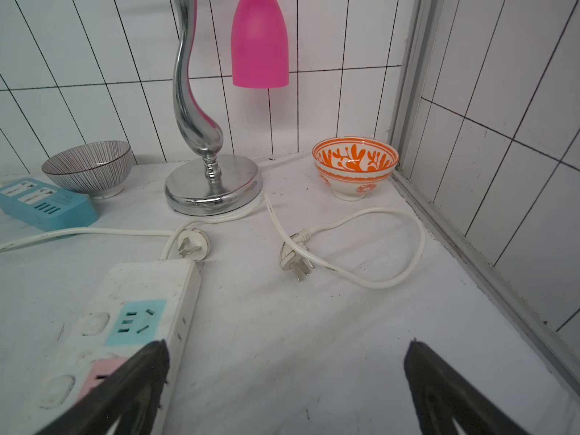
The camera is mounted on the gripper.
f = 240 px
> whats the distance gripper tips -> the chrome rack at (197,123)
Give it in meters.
0.302 meters
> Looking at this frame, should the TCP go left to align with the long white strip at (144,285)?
yes
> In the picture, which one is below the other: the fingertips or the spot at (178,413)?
the spot at (178,413)
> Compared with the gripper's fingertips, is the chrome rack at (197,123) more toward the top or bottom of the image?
top
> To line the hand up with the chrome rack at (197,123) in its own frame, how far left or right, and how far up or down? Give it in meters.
left 0.120 meters, up 0.048 meters
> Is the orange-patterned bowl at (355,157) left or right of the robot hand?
right
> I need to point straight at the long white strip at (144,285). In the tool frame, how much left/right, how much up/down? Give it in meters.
left 0.126 meters, down 0.057 meters
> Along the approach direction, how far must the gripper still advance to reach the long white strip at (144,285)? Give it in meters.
0.102 meters
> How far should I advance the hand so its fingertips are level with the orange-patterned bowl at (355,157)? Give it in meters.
0.307 meters
